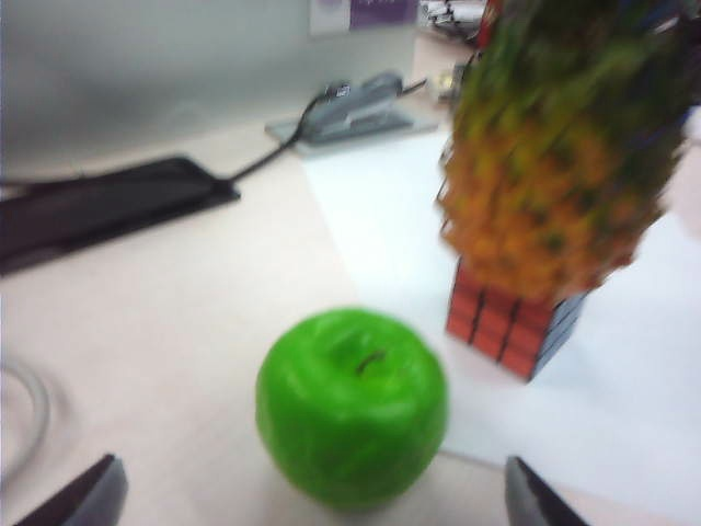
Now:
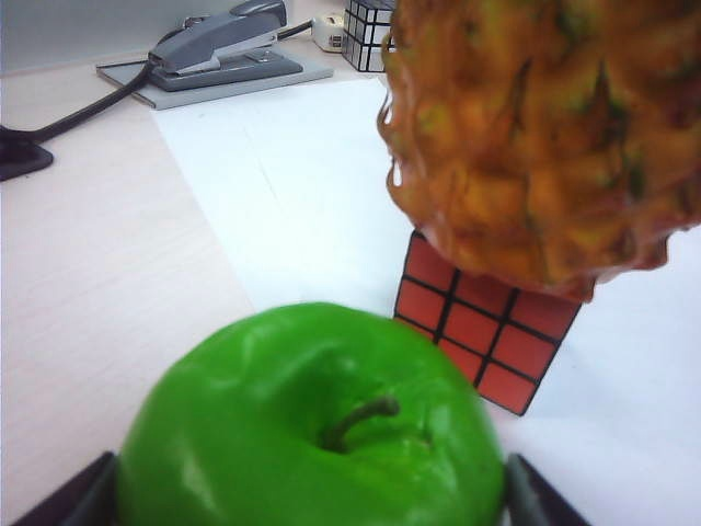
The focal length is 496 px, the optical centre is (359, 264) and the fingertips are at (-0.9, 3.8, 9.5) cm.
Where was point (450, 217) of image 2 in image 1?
[471, 254]
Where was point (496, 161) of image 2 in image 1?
[489, 228]
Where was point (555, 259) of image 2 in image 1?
[526, 280]
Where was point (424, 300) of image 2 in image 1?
[466, 301]
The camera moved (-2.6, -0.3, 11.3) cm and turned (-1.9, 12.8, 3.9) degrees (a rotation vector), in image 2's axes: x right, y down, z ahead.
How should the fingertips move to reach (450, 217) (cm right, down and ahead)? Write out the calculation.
In image 1: (471, 254)
Lens distortion: small
Corrected for the turn = (471, 254) rotated by (1.9, -12.8, -3.9) degrees = (357, 234)
Disparity in x = 357 - 450 = -93 px
Pixels from centre = 357 - 359 = -2 px
Depth = (focal length * move right - pixels from centre * move ahead) / disparity = (496 * (-2.6) - (-2) * 11.3) / (-93) = (-1289.6 - (-22.6)) / (-93) = -1267 / (-93) = 13.6 cm
Right of the camera = (x - centre x) * depth / focal length = (450 - 359) * 13.6 / 496 = 2.5 cm
Down from the camera = (y - centre y) * depth / focal length = (217 - 264) * 13.6 / 496 = -1.3 cm
From the fingertips = (right, down, depth) - fingertips = (2.5, -1.3, 13.6) - (-0.9, 3.8, 9.5) = (3.4, -5.1, 4.1) cm
Between the fingers? no
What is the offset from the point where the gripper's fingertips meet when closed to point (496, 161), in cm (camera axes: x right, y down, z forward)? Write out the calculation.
In image 1: (489, 228)
Lens distortion: small
Corrected for the turn = (489, 228) rotated by (1.9, -12.8, -3.9) degrees = (372, 208)
Disparity in x = 372 - 496 = -124 px
Pixels from centre = 372 - 359 = 13 px
Depth = (focal length * move right - pixels from centre * move ahead) / disparity = (496 * (-2.6) - 13 * 11.3) / (-124) = (-1289.6 - 146.9) / (-124) = -1436.5 / (-124) = 11.6 cm
Right of the camera = (x - centre x) * depth / focal length = (496 - 359) * 11.6 / 496 = 3.2 cm
Down from the camera = (y - centre y) * depth / focal length = (161 - 264) * 11.6 / 496 = -2.4 cm
From the fingertips = (right, down, depth) - fingertips = (3.2, -2.4, 11.6) - (-0.9, 3.8, 9.5) = (4.1, -6.2, 2.1) cm
Between the fingers? no
